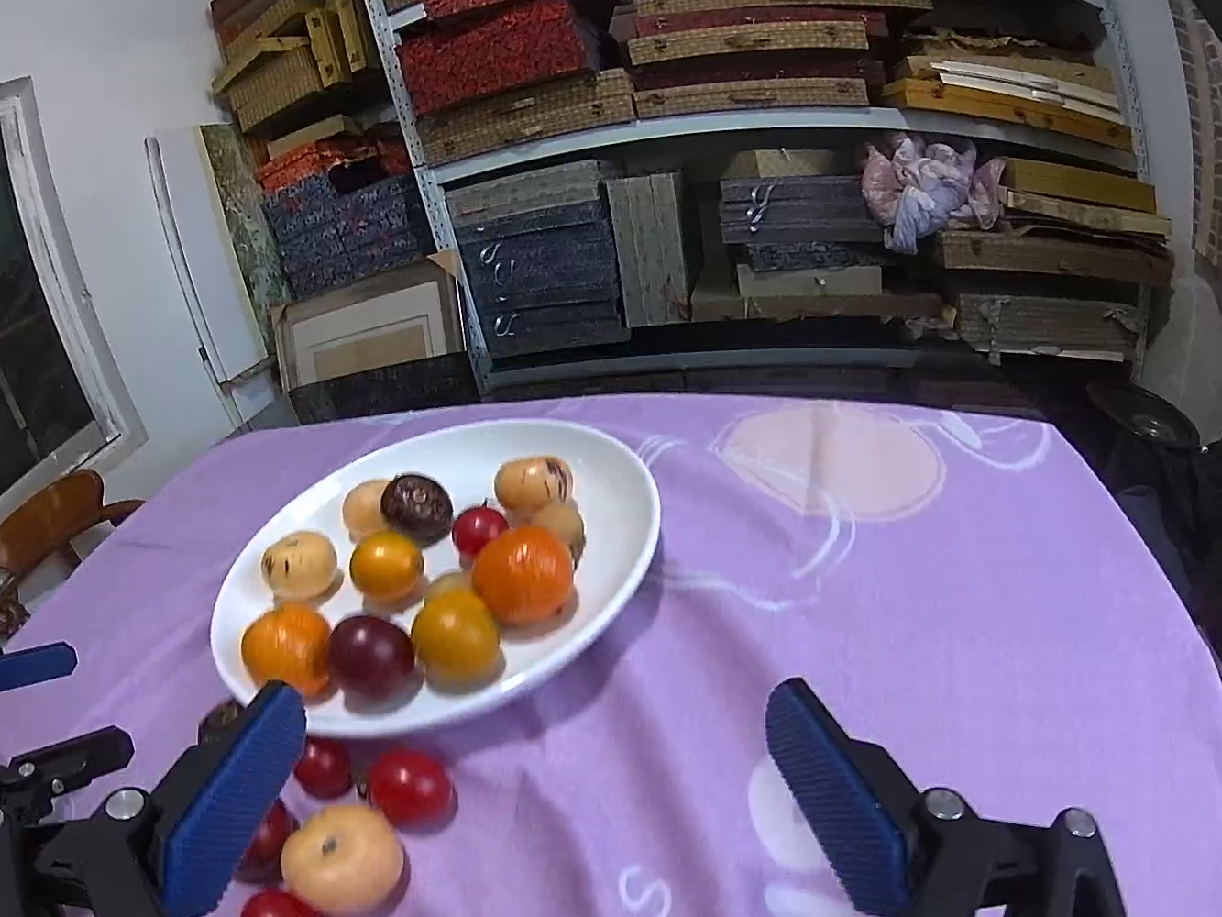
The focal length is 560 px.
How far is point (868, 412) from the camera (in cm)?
36.2
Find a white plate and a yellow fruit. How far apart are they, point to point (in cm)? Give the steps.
White plate: pixel (624, 494), depth ≈ 29.9 cm
Yellow fruit: pixel (453, 634), depth ≈ 22.3 cm
Difference in the image plane ≈ 10.1 cm
Depth difference = 29.9 − 22.3 = 7.6 cm
Straight-line distance = √(difference in the image plane² + depth difference²) = √(10.1² + 7.6²) = 12.6 cm
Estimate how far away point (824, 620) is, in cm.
22.6
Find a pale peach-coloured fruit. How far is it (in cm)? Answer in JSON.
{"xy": [341, 859], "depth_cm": 15.9}
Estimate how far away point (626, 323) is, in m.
1.339
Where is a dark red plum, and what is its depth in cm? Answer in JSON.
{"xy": [371, 656], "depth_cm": 22.6}
